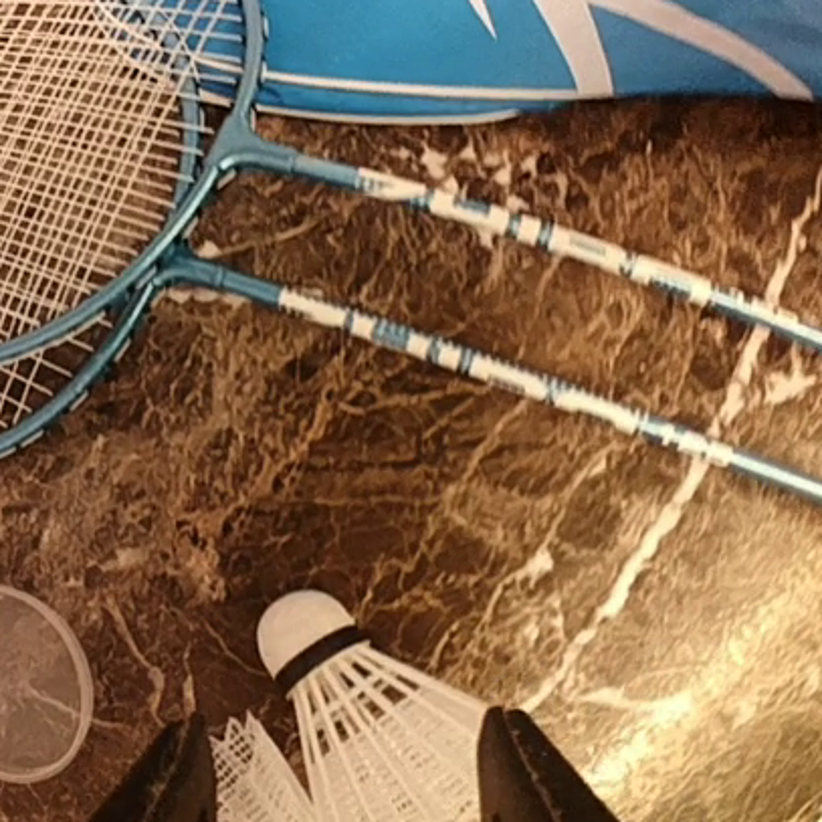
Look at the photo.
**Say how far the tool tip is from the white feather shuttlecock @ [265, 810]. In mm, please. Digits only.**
114

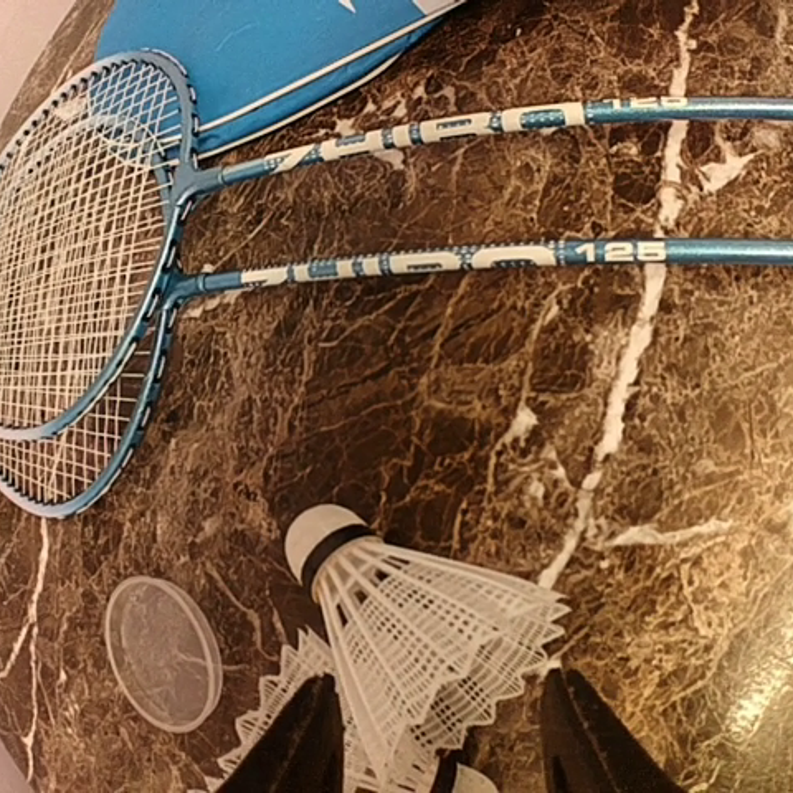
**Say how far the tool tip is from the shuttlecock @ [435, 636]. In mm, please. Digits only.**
48

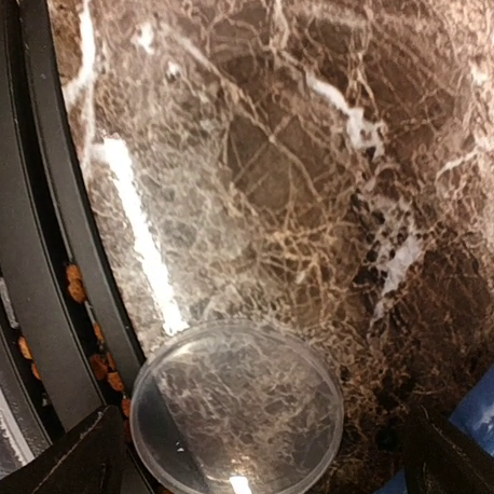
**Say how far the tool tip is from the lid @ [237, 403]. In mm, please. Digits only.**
14

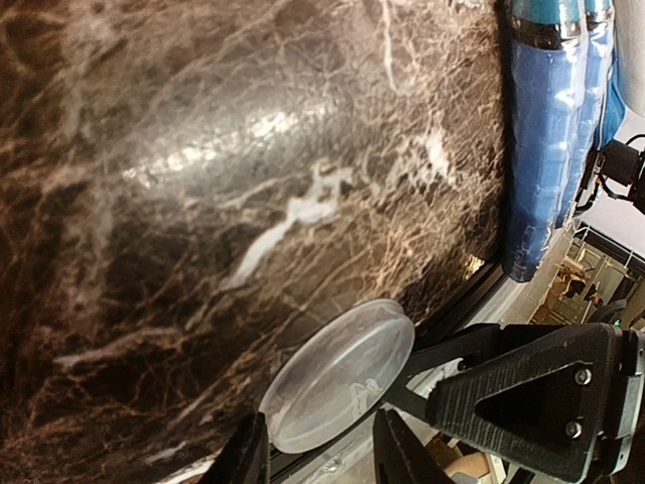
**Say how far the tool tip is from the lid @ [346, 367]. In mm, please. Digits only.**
20

